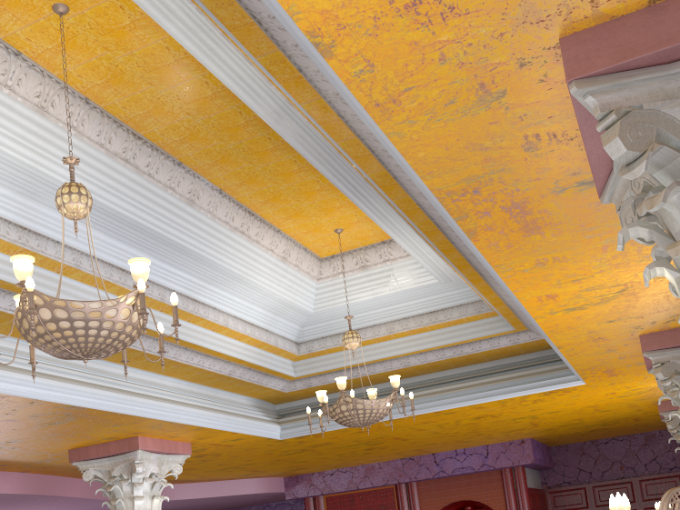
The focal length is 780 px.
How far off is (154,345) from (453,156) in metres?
4.90

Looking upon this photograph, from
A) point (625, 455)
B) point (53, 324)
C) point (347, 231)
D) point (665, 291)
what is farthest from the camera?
point (625, 455)

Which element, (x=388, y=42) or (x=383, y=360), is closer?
(x=388, y=42)

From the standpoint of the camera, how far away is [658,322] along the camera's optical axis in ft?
21.3

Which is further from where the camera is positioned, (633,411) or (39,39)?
(633,411)

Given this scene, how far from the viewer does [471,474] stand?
46.1 ft

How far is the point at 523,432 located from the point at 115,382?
7424 millimetres

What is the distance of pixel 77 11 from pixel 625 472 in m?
13.4

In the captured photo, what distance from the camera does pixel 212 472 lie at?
42.3 feet

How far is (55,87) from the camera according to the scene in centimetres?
547

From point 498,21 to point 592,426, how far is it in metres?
11.6

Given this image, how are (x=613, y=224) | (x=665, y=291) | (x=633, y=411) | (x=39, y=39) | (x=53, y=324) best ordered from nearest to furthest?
(x=53, y=324), (x=613, y=224), (x=39, y=39), (x=665, y=291), (x=633, y=411)

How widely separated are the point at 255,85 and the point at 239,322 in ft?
12.9

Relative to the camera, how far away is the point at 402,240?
7457mm

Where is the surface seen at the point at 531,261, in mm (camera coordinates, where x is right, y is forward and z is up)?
(1127, 4707, -45)

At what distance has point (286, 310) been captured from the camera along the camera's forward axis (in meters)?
8.97

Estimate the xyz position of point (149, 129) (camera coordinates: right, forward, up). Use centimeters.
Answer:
(-142, 616, 90)

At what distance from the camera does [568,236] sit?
4.40 m

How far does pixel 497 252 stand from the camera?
4.50 meters

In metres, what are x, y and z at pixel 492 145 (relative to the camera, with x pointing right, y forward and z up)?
(0.62, 3.33, 0.43)

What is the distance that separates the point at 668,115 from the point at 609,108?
0.19m

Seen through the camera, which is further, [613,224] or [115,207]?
[115,207]

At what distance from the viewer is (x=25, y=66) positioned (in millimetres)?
5252
